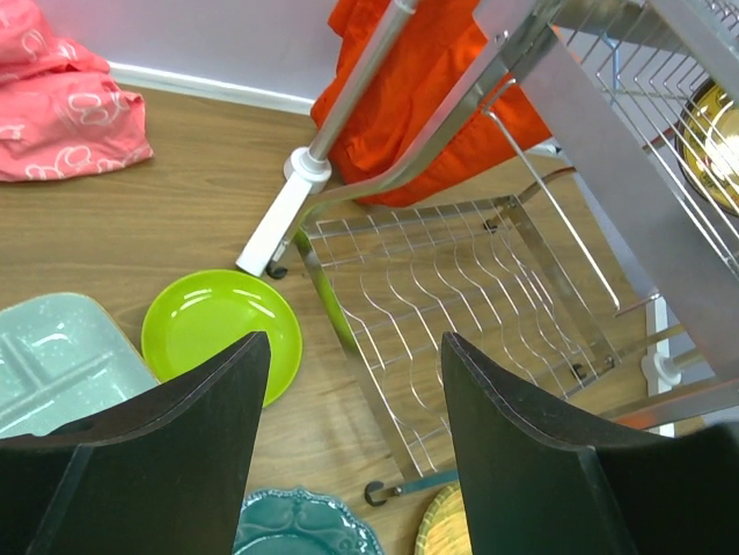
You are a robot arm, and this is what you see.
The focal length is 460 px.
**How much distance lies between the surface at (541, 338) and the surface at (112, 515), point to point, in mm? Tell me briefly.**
Taking depth into account, the surface at (541, 338) and the surface at (112, 515) are 670mm apart.

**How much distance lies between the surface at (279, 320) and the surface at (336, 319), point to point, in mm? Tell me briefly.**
Taking depth into account, the surface at (279, 320) and the surface at (336, 319) are 69mm apart.

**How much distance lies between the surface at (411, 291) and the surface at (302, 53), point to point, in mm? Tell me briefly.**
Taking depth into account, the surface at (411, 291) and the surface at (302, 53) are 358mm apart.

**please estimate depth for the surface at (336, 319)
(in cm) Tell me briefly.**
In this image, the depth of the surface at (336, 319) is roughly 44.9cm.

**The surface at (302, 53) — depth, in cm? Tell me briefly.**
From where the picture was taken, the surface at (302, 53) is about 62.4cm away.

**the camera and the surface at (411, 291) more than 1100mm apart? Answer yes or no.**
no

